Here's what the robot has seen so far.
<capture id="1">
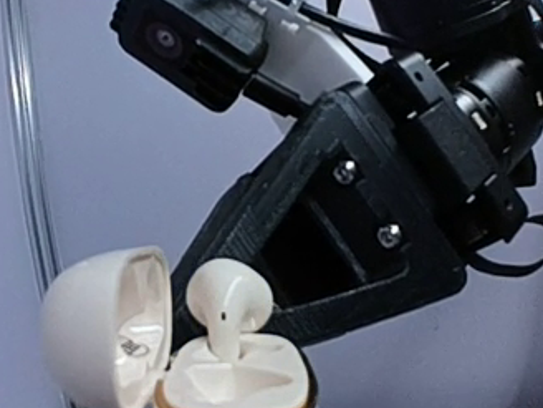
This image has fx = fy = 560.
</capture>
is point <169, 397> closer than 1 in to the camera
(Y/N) N
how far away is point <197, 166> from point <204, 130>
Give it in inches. ~2.0 in
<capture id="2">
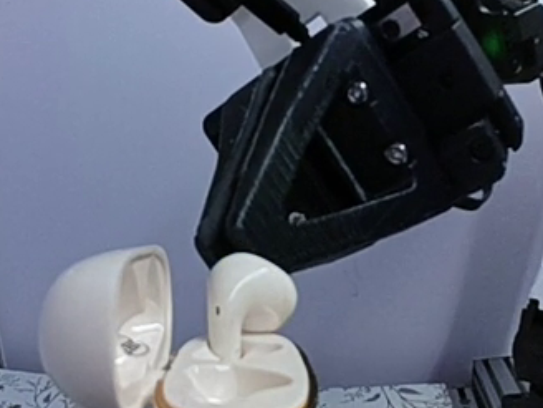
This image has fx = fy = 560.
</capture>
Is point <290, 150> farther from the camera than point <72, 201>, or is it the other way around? The farther one is point <72, 201>.
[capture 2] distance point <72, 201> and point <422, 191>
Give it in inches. Estimated: 26.9 in.
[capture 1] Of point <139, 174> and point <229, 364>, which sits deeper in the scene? Point <139, 174>, by depth.
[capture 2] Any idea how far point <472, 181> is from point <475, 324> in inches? roughly 23.9 in
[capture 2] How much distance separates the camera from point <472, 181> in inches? 6.6 in, roughly.
